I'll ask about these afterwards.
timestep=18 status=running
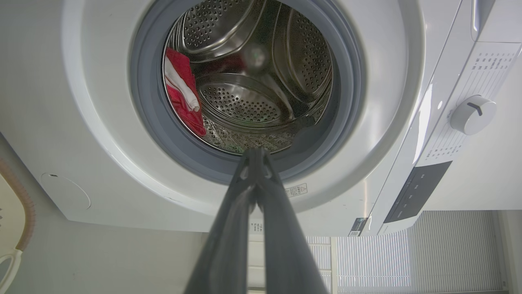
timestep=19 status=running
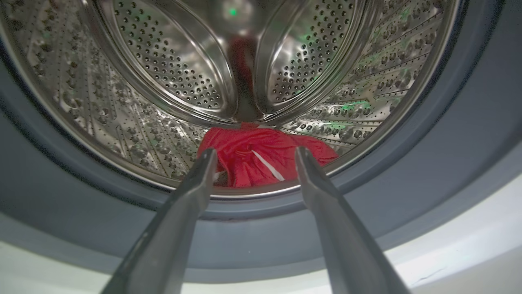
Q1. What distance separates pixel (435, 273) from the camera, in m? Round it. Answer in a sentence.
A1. From the viewpoint of this photo, pixel (435, 273) is 0.20 meters away.

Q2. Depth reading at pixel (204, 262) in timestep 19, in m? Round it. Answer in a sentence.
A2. The camera sees pixel (204, 262) in timestep 19 at a depth of 0.18 meters.

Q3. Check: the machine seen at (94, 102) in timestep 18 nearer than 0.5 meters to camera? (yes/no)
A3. Yes

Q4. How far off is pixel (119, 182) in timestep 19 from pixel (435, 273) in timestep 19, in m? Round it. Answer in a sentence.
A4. A string stretched from pixel (435, 273) in timestep 19 to pixel (119, 182) in timestep 19 would measure 0.33 meters.

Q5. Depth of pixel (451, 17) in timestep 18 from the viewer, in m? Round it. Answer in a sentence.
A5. Measured from the camera, pixel (451, 17) in timestep 18 is 0.22 meters away.

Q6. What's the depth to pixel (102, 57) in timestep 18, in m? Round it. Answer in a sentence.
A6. Pixel (102, 57) in timestep 18 appears at a camera distance of 0.28 meters.

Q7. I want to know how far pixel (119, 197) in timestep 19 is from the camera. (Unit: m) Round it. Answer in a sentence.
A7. In camera coordinates, pixel (119, 197) in timestep 19 has a depth of 0.18 meters.

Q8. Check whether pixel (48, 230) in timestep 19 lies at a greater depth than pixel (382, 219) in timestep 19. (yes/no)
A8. No

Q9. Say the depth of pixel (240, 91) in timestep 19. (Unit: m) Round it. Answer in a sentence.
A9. The distance from the camera to pixel (240, 91) in timestep 19 is 0.49 meters.

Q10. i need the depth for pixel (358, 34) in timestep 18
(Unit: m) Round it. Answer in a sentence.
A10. By my estimate, pixel (358, 34) in timestep 18 is 0.25 meters from the camera.

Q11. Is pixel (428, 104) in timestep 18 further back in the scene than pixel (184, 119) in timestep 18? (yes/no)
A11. No

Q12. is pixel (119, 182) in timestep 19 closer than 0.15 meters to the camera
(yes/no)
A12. No

